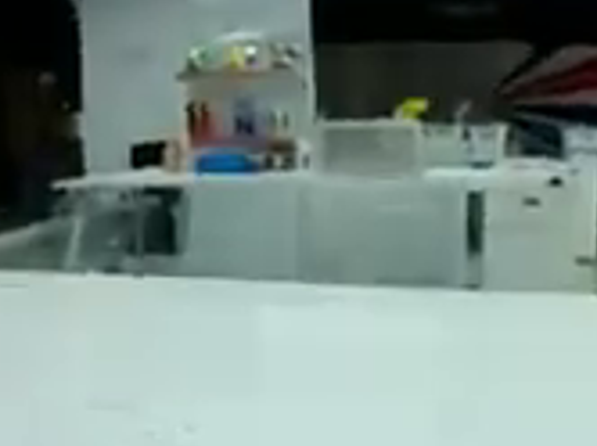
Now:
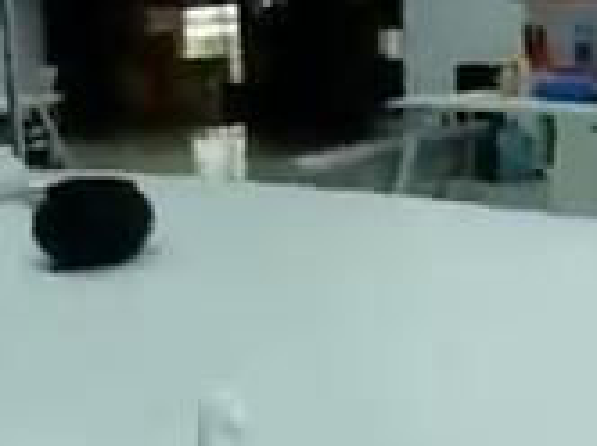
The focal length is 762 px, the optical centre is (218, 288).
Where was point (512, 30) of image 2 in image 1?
[177, 109]
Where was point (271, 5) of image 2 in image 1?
out of view
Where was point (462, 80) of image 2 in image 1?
[136, 159]
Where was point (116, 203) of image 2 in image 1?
out of view
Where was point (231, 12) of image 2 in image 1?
out of view
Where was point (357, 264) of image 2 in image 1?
out of view
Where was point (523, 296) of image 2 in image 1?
[54, 343]
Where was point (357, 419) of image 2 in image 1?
out of view
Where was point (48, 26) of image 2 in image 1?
out of view
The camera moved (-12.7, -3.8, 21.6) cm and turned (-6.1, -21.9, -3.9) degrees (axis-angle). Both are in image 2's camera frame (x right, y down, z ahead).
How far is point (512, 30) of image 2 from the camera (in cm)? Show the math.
In image 1: (177, 109)
Lens distortion: too large to triangulate
Depth by eye ≈ 475.6 cm
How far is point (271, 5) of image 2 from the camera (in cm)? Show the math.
In image 1: out of view, so can't triangulate
Depth by eye ≈ 537.2 cm
